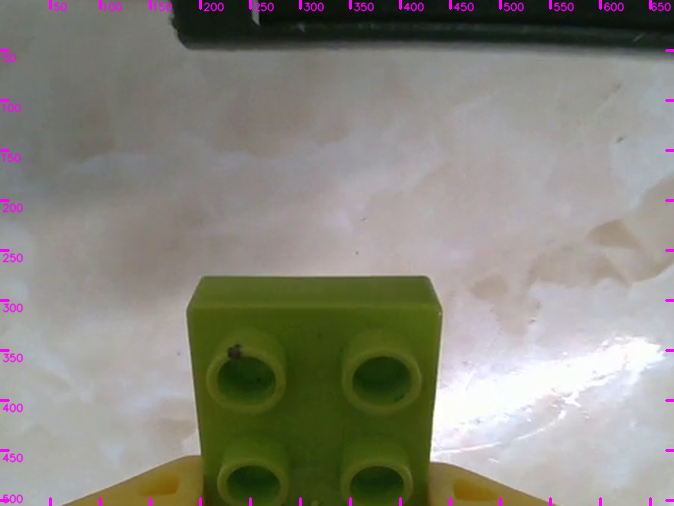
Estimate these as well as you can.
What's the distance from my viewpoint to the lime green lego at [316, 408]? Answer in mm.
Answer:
roughly 75 millimeters
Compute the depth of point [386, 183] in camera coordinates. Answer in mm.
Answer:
roughly 154 millimeters
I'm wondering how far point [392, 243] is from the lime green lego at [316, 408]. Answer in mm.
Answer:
roughly 87 millimeters
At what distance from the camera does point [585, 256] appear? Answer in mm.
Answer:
roughly 165 millimeters
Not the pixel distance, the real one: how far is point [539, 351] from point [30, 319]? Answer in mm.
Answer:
roughly 141 millimeters
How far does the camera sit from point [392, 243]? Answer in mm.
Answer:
roughly 157 millimeters
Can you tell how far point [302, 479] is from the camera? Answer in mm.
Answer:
roughly 78 millimeters
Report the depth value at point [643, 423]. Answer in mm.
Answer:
roughly 180 millimeters
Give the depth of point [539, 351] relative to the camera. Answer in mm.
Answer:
roughly 170 millimeters
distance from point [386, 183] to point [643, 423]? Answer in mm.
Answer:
roughly 110 millimeters
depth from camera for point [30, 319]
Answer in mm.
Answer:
roughly 150 millimeters
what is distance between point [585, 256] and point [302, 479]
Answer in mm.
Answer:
roughly 118 millimeters
